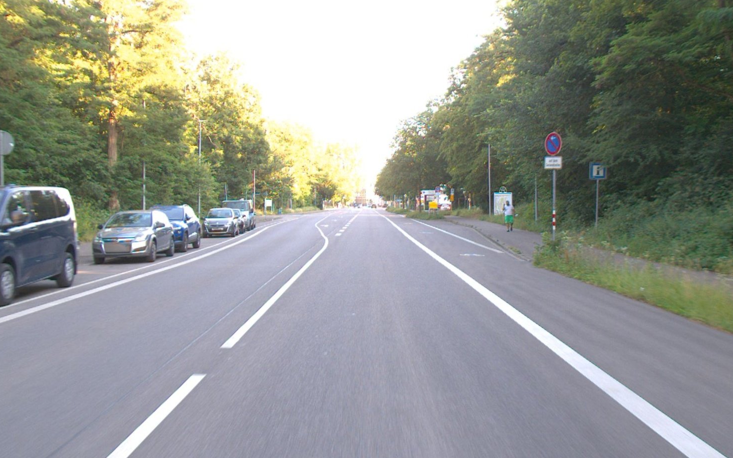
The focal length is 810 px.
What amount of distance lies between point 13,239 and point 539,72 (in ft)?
91.9

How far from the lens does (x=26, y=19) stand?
2708 cm

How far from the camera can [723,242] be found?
2013 cm

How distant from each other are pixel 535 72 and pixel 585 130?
4492 millimetres

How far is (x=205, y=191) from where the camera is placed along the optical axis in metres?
73.9

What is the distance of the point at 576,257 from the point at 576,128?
1718 cm

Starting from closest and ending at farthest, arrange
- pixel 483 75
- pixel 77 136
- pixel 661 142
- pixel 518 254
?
pixel 518 254
pixel 661 142
pixel 77 136
pixel 483 75

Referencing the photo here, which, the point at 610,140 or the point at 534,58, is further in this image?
the point at 534,58

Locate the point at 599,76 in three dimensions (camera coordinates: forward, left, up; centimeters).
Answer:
(2871, -841, 526)

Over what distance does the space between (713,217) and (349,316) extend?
49.6ft

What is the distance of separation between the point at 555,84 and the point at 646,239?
11.4m

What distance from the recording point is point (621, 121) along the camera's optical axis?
109 feet

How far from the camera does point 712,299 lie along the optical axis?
11.3 meters

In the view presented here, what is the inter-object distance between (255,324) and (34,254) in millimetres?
6035

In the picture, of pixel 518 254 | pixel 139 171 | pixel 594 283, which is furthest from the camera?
pixel 139 171

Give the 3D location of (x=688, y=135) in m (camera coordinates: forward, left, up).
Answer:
(29.63, -12.00, 3.30)

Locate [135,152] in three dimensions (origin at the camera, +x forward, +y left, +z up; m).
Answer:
(45.88, 13.09, 4.14)

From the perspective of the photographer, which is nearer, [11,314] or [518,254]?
[11,314]

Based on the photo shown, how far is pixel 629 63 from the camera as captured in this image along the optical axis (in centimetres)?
2759

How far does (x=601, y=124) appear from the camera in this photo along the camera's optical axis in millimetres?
30949

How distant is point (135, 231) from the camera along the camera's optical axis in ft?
77.6

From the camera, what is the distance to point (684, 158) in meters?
26.8
